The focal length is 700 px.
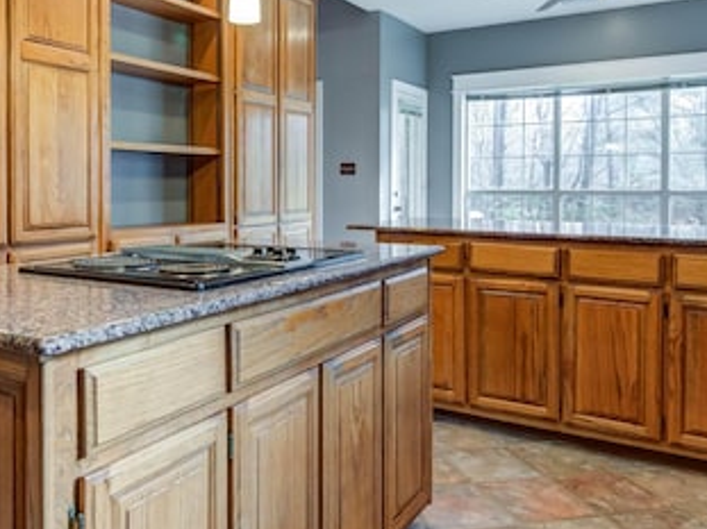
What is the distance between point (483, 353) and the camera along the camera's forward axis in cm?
330

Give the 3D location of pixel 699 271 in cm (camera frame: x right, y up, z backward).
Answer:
(130, -1, -288)

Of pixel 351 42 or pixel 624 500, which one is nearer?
pixel 624 500

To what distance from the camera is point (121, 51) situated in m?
3.37

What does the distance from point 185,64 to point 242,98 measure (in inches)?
15.1

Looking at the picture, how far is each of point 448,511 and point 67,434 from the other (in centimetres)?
184

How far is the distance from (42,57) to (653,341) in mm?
2652

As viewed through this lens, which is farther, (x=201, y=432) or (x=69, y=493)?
(x=201, y=432)

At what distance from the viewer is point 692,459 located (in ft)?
10.2

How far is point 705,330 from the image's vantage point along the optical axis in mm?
2903

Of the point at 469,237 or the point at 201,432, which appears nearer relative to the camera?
the point at 201,432

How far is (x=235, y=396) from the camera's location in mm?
1357

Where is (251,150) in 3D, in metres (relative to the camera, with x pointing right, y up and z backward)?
(-0.59, 0.65, -3.87)

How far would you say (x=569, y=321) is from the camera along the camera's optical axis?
3104 mm

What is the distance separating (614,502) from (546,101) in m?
4.71

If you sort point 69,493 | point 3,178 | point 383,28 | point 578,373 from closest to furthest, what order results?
point 69,493, point 3,178, point 578,373, point 383,28

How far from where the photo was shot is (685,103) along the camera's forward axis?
622cm

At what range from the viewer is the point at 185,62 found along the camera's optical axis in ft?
12.3

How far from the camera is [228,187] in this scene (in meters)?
3.71

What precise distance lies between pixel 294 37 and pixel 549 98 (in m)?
3.30

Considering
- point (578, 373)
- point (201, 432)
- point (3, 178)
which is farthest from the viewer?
point (578, 373)

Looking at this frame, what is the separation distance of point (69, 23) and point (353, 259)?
1.68m

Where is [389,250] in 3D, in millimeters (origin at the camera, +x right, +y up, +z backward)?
(102, 49, -2190)
